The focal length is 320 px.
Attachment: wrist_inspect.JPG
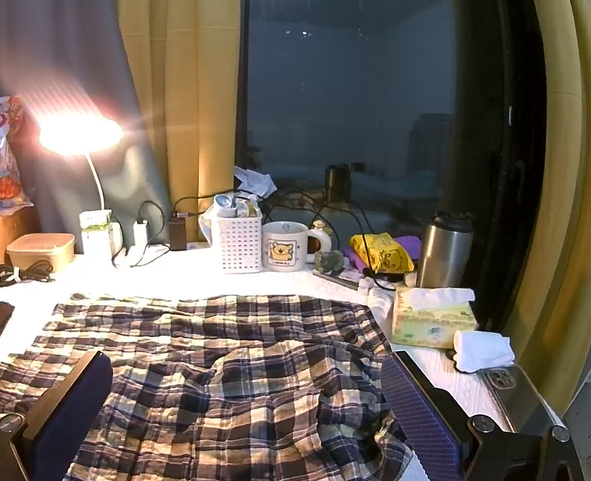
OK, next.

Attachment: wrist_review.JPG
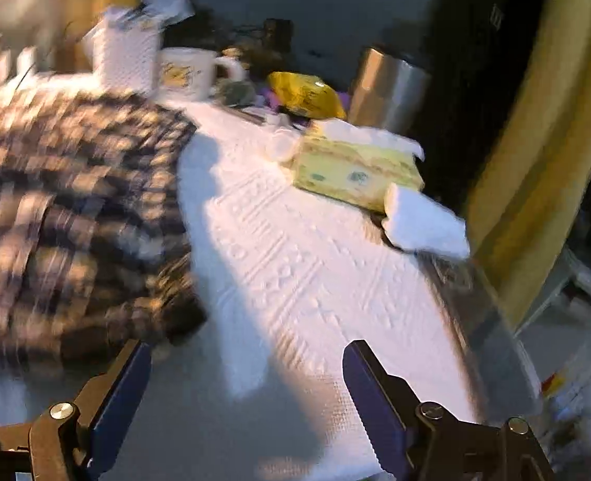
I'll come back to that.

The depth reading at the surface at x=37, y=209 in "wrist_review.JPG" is 6.2 inches.
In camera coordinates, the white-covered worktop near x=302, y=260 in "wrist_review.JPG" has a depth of 9.2 inches.
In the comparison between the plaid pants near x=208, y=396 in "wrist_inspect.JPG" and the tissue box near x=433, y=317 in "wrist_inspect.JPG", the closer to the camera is the plaid pants.
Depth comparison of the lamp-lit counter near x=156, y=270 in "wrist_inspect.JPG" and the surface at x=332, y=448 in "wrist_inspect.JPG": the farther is the lamp-lit counter near x=156, y=270 in "wrist_inspect.JPG".
